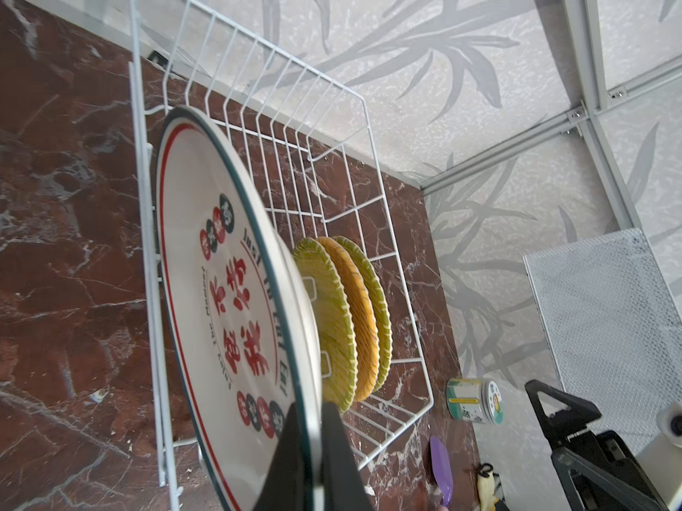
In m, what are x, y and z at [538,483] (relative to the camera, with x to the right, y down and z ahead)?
(0.446, 0.488, 0.702)

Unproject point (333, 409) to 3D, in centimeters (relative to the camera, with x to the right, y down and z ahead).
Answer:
(-0.3, 4.4, 8.9)

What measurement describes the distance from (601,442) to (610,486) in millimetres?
112

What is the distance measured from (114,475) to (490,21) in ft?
2.260

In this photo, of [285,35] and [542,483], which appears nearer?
[285,35]

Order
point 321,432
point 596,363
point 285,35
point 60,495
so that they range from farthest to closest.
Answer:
1. point 596,363
2. point 285,35
3. point 60,495
4. point 321,432

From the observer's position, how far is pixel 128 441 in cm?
24.0

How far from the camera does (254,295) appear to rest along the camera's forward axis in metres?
0.122

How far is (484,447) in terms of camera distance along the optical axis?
0.743 metres

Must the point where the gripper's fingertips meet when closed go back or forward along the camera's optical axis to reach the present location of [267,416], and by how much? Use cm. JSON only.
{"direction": "forward", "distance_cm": 3.3}

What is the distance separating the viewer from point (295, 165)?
488mm

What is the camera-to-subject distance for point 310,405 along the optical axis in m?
0.069

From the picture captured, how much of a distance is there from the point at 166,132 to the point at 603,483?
1.384ft

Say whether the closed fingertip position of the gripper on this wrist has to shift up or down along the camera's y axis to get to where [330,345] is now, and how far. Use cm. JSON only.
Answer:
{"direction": "down", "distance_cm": 2.4}

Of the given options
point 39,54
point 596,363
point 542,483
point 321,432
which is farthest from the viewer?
point 542,483

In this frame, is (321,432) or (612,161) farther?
(612,161)

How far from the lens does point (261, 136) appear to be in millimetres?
445

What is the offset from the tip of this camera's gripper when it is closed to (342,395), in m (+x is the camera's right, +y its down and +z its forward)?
(0.009, 0.066, 0.161)

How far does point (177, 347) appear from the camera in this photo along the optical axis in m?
0.188

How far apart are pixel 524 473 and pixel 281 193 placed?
0.820 m

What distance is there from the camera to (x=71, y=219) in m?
0.245

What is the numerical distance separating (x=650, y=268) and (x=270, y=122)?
2.404 ft

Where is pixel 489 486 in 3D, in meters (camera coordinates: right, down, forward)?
(0.325, 0.479, 0.671)

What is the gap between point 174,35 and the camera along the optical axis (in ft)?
1.179

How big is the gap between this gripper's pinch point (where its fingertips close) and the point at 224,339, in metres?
0.085

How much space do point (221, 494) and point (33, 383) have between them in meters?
0.187

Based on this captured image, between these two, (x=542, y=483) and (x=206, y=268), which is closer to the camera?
(x=206, y=268)
